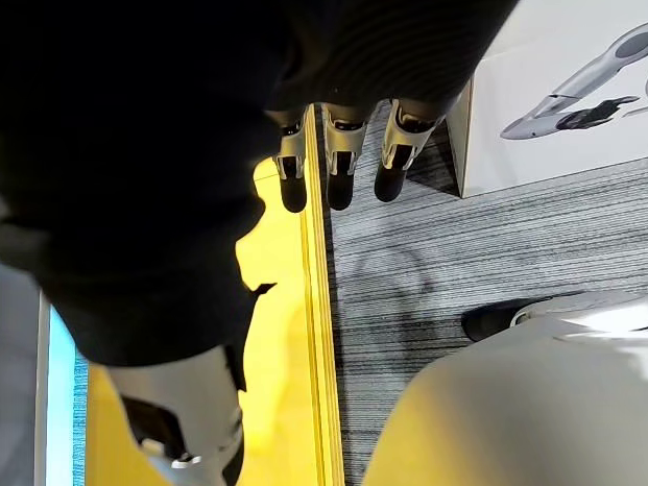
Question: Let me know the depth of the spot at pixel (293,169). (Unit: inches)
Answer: Around 5.7 inches.

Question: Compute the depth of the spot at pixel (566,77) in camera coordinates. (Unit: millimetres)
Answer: Somewhere near 292 millimetres.

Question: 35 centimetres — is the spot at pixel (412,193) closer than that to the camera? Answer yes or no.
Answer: no

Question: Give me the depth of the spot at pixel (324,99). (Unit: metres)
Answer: Close to 0.073 metres.

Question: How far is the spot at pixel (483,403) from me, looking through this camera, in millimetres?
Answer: The spot at pixel (483,403) sits about 102 millimetres away.

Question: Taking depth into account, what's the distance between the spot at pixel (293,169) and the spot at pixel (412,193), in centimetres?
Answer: About 48.6 centimetres.

